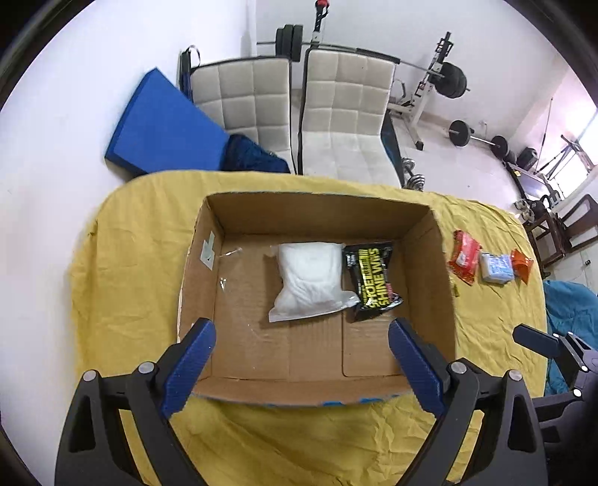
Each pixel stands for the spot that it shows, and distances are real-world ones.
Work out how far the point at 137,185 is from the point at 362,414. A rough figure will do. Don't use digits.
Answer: twenty-four inches
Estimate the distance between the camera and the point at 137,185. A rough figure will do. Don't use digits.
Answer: fifteen inches
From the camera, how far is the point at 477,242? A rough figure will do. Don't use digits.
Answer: sixteen inches
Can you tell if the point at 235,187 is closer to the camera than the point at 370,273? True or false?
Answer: false
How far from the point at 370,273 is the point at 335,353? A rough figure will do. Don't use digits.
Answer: five inches
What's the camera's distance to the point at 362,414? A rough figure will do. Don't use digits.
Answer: eleven inches
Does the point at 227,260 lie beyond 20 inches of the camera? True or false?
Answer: false
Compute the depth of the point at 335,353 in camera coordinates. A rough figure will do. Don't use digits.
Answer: twelve inches
